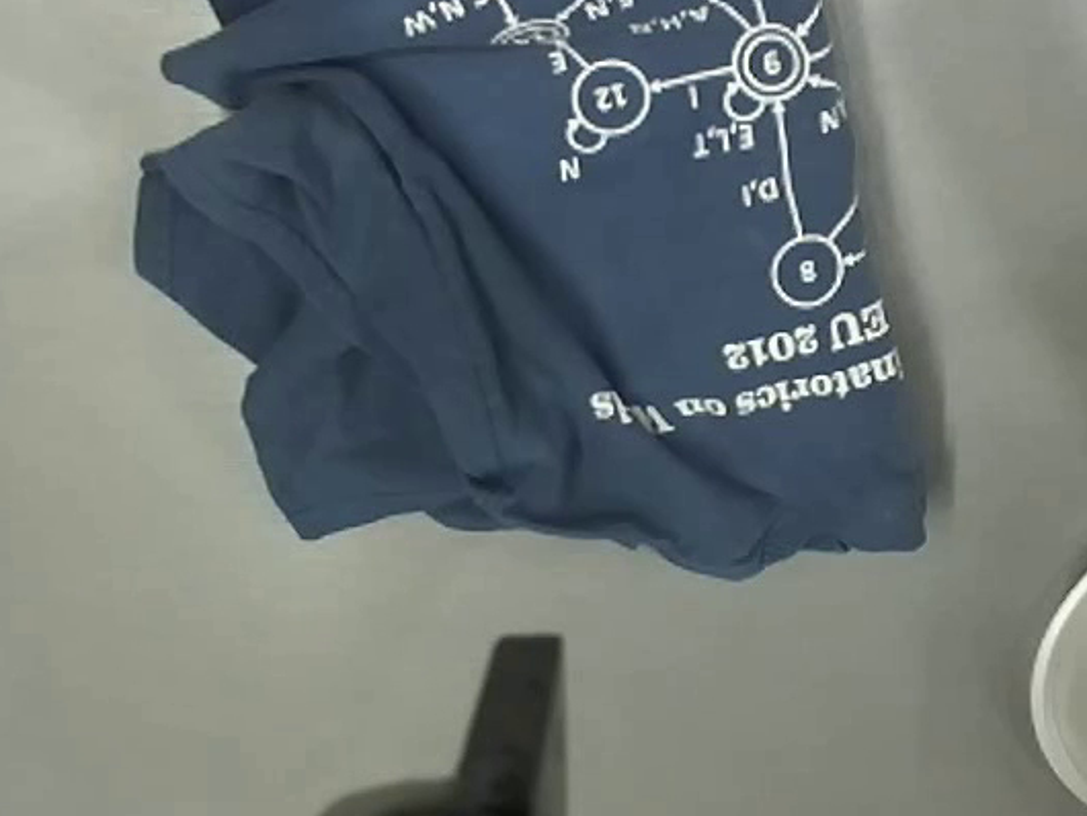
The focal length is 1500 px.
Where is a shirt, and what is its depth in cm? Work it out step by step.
Pixel: (667, 224)
Edges: (169, 299), (855, 133)
Apparent size = sqrt((855 - 169)**2 + (299 - 133)**2) = 706 px
Physical size ~ 27.9 cm
Distance from the camera = focal length * physical size / apparent size = 1500 * 27.9 / 706 = 59.3 cm
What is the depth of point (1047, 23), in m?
0.546
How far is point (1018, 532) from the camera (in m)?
0.668
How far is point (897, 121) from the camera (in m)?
0.568
